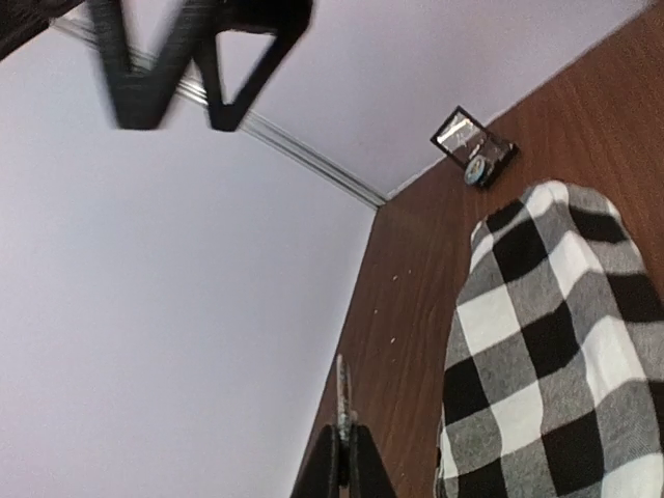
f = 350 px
is the camera less than 35 cm away from the spot at x=278, y=229
Answer yes or no.

no

What's the straight distance from the spot at x=370, y=177 over to the spot at x=278, y=229 in centimeters? Round it.

24 cm

depth from camera for the spot at x=535, y=133
Report lengths in centimeters. Round it.

37 cm

For my depth test, please say which of the spot at x=370, y=177 and the spot at x=189, y=393 is the farther object.

the spot at x=370, y=177

What's the camera's distance to the spot at x=352, y=66 in centimeters? Round it.

53 cm

What's the depth of the spot at x=320, y=419 in this frame in centimeters? Round it.

50 cm

